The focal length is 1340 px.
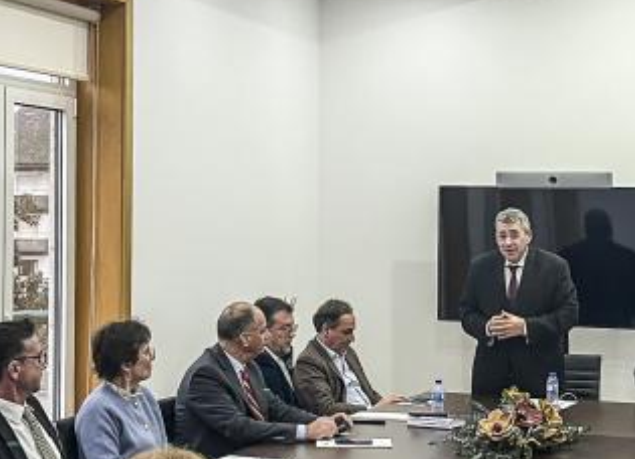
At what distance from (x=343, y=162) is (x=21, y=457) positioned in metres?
5.10

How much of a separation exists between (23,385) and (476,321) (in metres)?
2.82

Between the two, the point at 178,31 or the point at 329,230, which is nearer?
the point at 178,31

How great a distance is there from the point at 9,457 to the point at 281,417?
1975mm

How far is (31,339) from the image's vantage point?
4.41m

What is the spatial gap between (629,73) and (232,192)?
261cm

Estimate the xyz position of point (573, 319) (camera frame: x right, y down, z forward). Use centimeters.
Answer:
(125, 44, 651)

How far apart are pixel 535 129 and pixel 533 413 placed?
12.7 feet

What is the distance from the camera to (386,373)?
9.00 m

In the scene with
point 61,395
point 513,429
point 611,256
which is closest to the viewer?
point 513,429

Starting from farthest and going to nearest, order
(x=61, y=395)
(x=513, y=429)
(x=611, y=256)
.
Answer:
(x=611, y=256), (x=61, y=395), (x=513, y=429)

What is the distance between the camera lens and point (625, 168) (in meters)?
8.40

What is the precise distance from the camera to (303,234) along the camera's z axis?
8.98 metres

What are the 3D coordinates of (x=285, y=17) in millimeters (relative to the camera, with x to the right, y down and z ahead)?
(-205, -1365, 8649)

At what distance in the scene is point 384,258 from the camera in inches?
355

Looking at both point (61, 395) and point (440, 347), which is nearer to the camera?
point (61, 395)

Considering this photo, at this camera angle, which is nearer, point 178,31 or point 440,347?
point 178,31

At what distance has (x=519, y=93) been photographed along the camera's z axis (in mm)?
8671

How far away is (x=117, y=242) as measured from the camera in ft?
22.5

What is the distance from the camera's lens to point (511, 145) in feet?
28.6

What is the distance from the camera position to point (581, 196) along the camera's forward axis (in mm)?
8268

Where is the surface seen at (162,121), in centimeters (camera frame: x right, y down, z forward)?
(-83, -58, 724)

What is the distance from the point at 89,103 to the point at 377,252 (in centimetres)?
273
